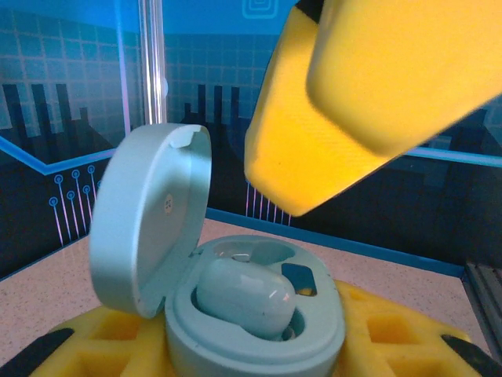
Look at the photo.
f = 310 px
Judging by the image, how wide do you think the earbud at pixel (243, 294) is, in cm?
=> 1.3 centimeters
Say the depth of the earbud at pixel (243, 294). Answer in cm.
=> 5.9 centimeters
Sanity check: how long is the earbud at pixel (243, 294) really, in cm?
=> 2.0 centimeters
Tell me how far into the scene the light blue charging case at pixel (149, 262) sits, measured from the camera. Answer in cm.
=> 6.7 centimeters
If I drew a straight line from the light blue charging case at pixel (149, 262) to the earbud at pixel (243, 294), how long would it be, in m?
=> 0.023 meters
